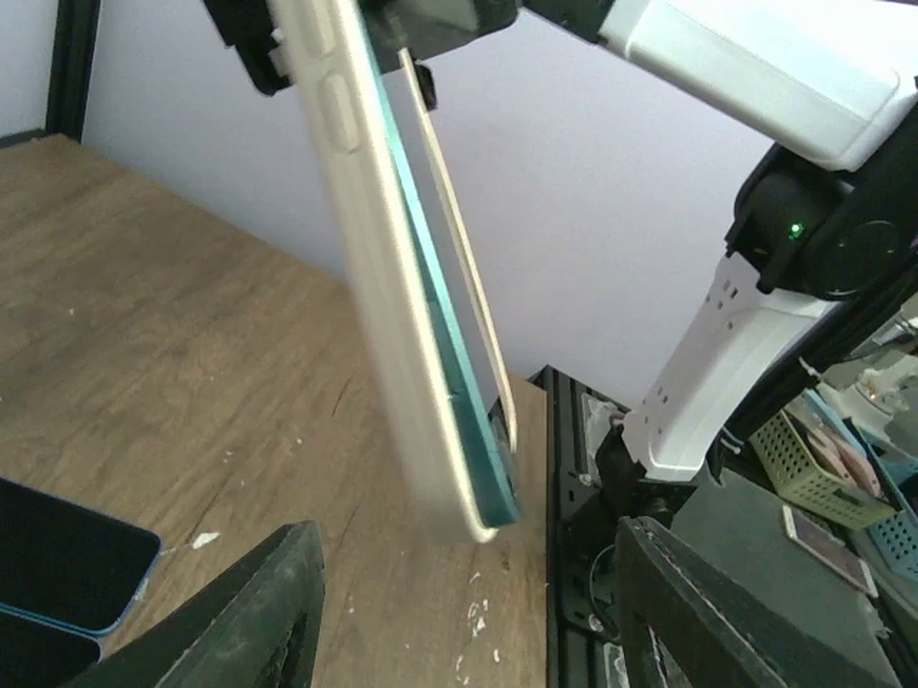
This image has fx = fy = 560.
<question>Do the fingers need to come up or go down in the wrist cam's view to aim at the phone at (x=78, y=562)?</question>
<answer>down</answer>
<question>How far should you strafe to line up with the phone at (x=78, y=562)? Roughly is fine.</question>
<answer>left by 24 centimetres</answer>
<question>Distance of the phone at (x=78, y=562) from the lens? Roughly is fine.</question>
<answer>34 centimetres</answer>
